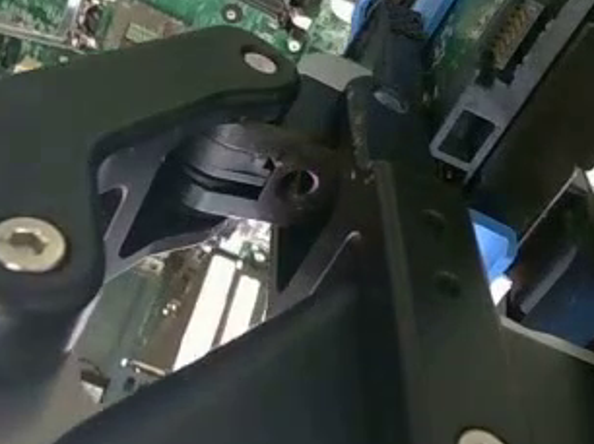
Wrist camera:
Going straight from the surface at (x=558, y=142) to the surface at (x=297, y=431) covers 72 millimeters.
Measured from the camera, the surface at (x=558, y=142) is 119 millimeters away.
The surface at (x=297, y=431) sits 69 millimeters from the camera.
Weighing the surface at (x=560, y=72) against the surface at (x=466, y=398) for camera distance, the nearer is the surface at (x=466, y=398).
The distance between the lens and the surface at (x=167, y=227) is 107 millimeters.
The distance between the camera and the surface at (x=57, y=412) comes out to 70 millimeters.
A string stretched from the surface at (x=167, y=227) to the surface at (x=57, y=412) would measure 40 millimeters.
